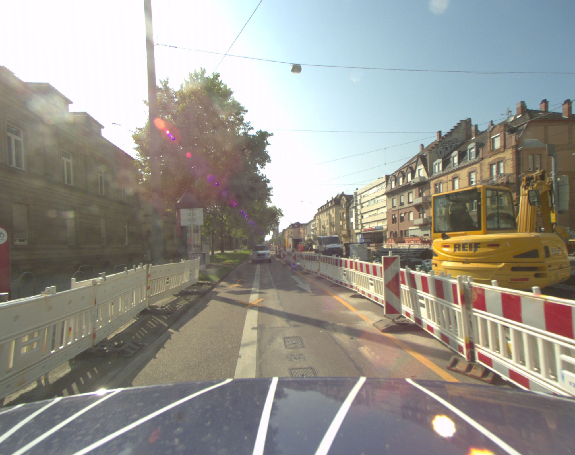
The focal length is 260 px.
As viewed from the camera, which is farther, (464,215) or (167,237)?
(167,237)

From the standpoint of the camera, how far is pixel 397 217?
2146 inches

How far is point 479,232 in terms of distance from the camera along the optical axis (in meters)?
5.15

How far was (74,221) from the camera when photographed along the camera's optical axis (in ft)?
53.8

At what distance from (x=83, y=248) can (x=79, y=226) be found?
1.49 m

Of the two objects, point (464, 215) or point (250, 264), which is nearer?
point (464, 215)

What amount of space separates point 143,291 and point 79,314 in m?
2.35

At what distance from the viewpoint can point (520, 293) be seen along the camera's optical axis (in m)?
4.37

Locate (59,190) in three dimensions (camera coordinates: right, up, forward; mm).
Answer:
(-13707, 2151, 15043)

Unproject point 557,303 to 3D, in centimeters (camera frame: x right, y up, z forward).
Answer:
(506, -145, 502)

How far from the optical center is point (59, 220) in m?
14.9

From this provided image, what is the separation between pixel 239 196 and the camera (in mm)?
27217

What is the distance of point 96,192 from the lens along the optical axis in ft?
61.8

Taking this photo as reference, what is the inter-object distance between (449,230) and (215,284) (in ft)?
28.9

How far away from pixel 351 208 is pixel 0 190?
76306 millimetres

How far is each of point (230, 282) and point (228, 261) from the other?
13.8 meters

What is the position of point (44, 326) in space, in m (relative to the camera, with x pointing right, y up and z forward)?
(-2.78, -1.13, 2.74)

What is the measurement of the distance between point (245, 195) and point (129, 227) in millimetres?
11642

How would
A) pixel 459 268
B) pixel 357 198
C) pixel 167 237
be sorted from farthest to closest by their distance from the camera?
pixel 357 198
pixel 167 237
pixel 459 268

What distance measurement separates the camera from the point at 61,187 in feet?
49.3

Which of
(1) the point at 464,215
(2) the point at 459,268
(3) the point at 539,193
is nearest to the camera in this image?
(2) the point at 459,268

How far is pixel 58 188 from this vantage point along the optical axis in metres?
15.0

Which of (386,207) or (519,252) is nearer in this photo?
(519,252)
